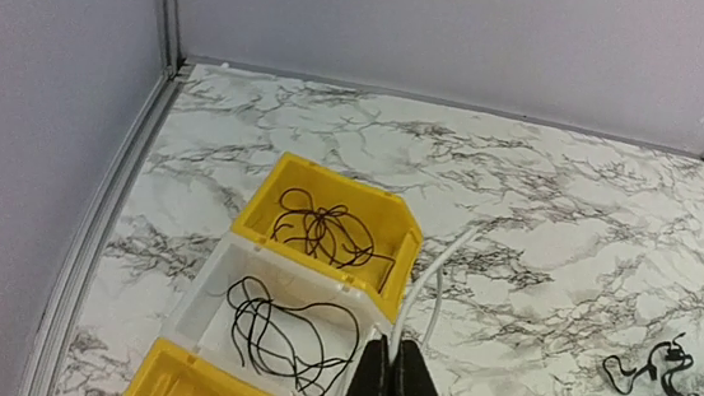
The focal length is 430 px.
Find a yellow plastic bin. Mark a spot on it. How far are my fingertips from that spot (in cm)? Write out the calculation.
Where the fingertips would meet: pixel (392, 358), depth ≈ 9.3 cm
Yellow plastic bin: pixel (382, 212), depth ≈ 46.7 cm
Forward = object depth - fingertip depth = 46.7 - 9.3 = 37.4 cm
Right of the fingertips ≈ -0.8 cm
Down from the fingertips ≈ 3.2 cm
Distance = sqrt(forward^2 + right^2 + down^2) = sqrt(37.4^2 + (-0.8)^2 + 3.2^2) = 37.5 cm
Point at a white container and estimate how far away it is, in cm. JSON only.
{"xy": [200, 322], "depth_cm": 35.0}
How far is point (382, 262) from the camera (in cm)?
47.4
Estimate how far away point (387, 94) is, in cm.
70.9
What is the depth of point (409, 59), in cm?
69.8
